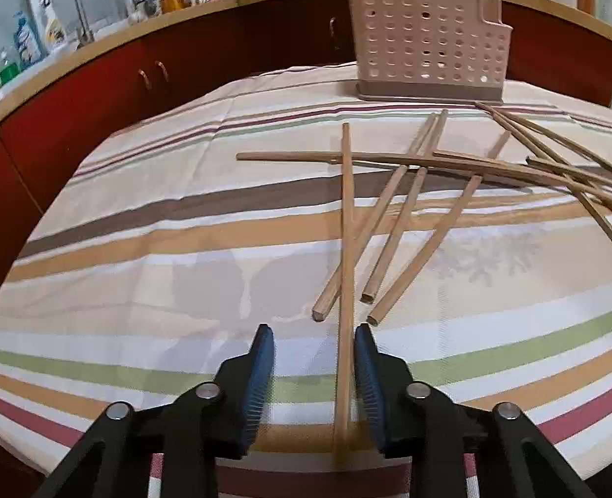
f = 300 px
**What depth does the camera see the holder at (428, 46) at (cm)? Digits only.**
24.8

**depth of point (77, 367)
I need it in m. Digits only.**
0.133

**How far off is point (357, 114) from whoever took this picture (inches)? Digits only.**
11.0

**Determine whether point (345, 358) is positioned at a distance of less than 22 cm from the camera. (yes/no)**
Yes

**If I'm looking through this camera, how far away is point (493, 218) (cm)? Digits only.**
16.4

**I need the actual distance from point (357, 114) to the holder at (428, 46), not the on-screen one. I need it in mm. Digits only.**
113

